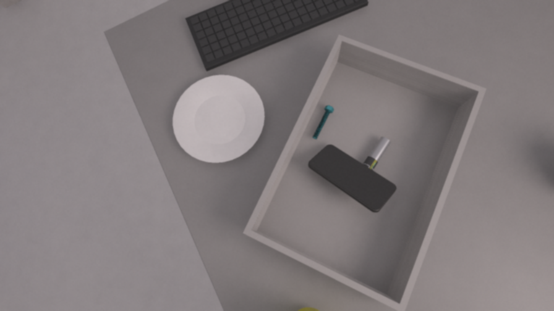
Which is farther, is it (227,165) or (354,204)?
(227,165)

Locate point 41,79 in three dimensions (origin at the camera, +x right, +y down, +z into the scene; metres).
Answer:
(-1.285, -0.414, 1.753)

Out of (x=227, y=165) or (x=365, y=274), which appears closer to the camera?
(x=365, y=274)

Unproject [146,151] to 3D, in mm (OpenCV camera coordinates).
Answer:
(-654, -20, 1613)

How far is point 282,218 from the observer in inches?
22.53

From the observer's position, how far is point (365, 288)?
0.47 m

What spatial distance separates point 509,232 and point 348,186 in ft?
0.94

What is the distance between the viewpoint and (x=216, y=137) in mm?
616

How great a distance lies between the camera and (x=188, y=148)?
60.4 cm

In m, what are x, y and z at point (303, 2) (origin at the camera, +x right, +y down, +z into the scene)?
(0.055, -0.315, 0.658)

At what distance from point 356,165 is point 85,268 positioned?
1486 mm

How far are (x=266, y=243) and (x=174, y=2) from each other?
1.813 feet

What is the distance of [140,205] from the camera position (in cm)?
155.0

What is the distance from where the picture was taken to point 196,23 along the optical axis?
0.67 m

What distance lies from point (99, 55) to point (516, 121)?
1.91 metres

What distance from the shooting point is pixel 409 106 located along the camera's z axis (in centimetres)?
60.4

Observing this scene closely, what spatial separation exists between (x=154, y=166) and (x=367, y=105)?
126.2 centimetres

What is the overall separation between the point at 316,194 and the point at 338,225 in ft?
0.22

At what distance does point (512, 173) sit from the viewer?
0.56 meters

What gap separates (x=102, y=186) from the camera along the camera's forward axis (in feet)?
5.20
